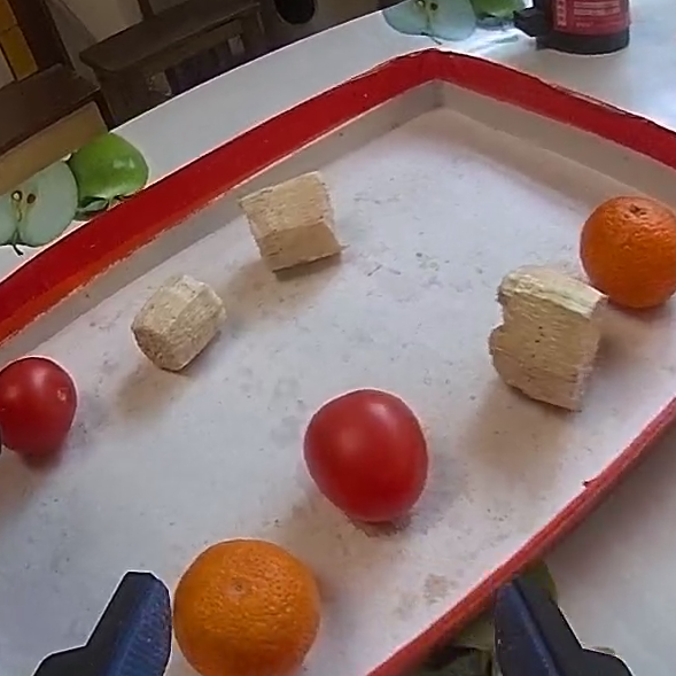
Is the red tomato located at column 364, row 441 less than 2 cm wide from edge to edge? Answer in JSON. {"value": false}
To reach the orange located at column 249, row 607, does the tray located at column 459, row 166 need to go left or right, judging by the image? Answer in JSON. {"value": "left"}
The direction from the tray located at column 459, row 166 to the orange located at column 249, row 607 in the image: down or up? Answer in JSON. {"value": "down"}
I need the orange located at column 249, row 607 at the red tomato located at column 364, row 441. Do I move it left or right in the picture? Answer in JSON. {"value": "right"}
Seen from the camera, does the red tomato located at column 364, row 441 appear farther or closer than the tray located at column 459, row 166? Answer in JSON. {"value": "closer"}
Look at the tray located at column 459, row 166. Is the orange located at column 249, row 607 farther from the camera than that, or closer? Answer in JSON. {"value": "closer"}
Using the orange located at column 249, row 607 as the origin, is the red tomato located at column 364, row 441 up or down along the image's vertical axis? Answer in JSON. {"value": "up"}
